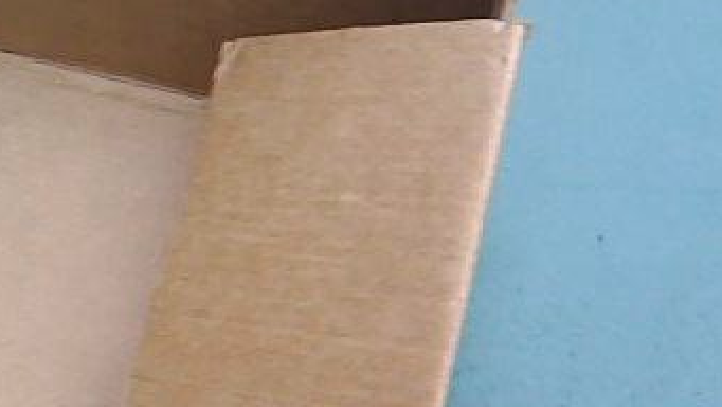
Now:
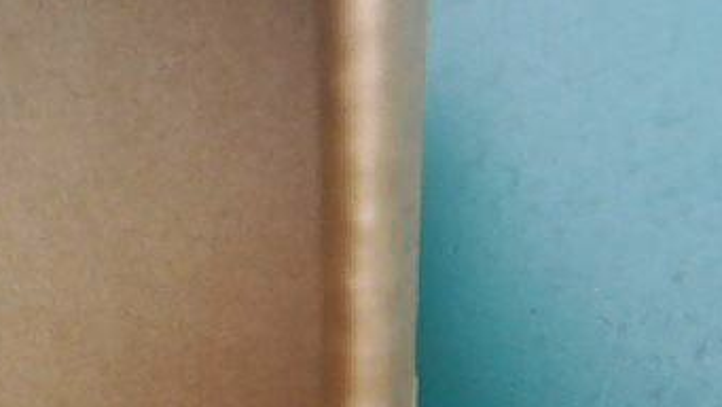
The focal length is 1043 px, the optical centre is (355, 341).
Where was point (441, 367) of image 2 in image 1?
hidden
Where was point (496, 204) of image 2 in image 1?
hidden
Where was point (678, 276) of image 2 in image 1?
hidden
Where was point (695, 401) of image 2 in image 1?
[446, 406]
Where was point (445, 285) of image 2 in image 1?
hidden
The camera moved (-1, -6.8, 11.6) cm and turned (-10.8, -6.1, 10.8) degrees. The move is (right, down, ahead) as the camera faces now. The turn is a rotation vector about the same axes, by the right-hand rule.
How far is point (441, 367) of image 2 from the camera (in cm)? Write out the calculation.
Same point in image 1: hidden, so can't triangulate
Depth ≈ 24.4 cm
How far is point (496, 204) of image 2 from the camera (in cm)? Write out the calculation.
Same point in image 1: hidden, so can't triangulate
Depth ≈ 24.3 cm
